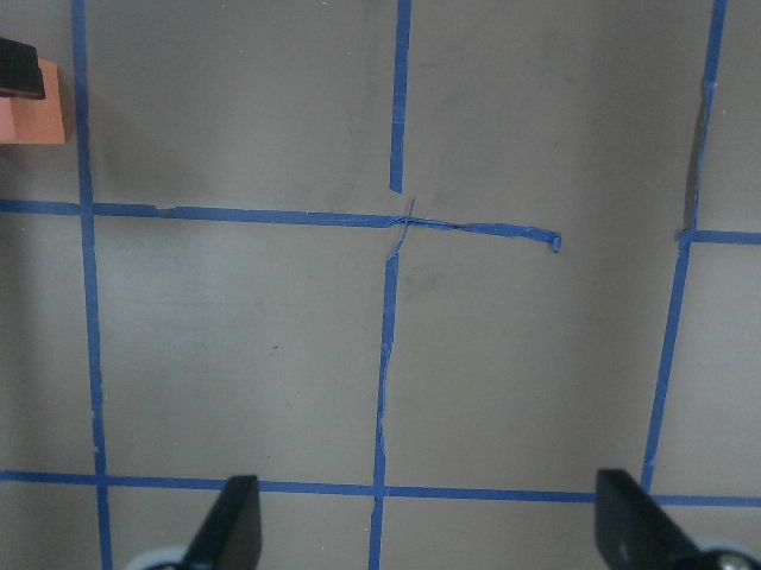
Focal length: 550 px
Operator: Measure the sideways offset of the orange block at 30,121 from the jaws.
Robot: left 26.0 cm
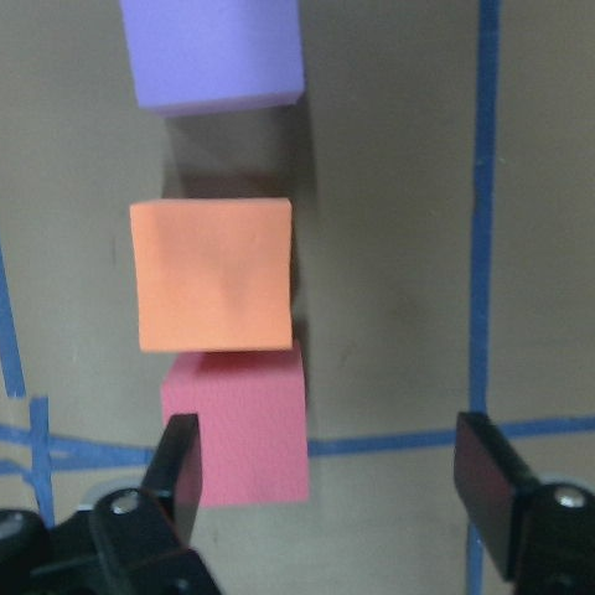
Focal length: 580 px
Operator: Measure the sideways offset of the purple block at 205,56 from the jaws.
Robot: left 4.1 cm
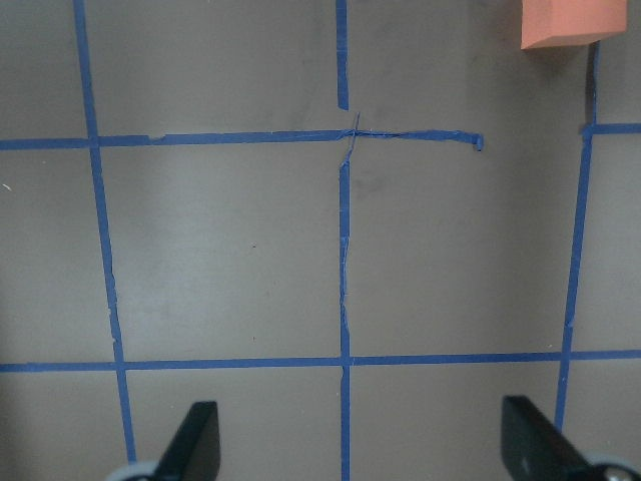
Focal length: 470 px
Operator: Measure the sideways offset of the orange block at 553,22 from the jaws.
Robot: right 17.3 cm
